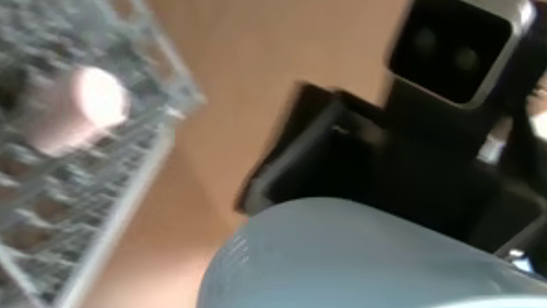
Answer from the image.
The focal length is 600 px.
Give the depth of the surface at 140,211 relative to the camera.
Roughly 0.778 m from the viewpoint.

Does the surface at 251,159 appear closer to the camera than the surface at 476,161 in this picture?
No.

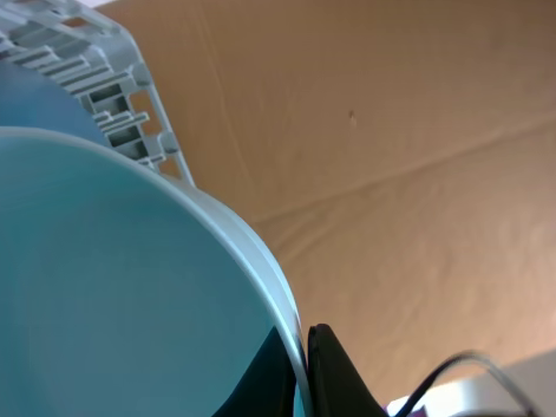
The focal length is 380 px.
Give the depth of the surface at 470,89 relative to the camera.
Roughly 0.630 m from the viewpoint.

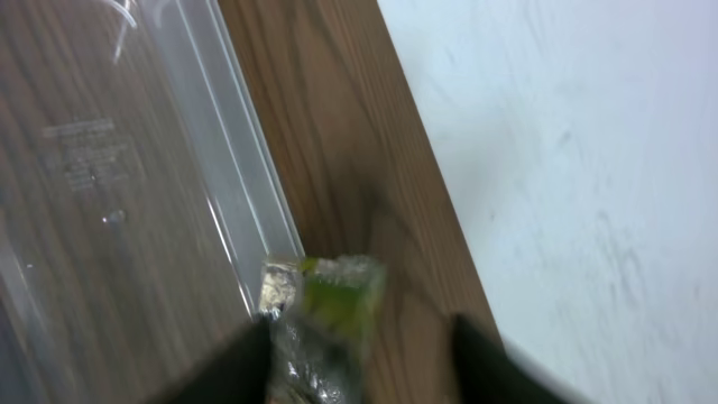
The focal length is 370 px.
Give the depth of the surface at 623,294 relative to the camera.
Roughly 0.295 m from the viewpoint.

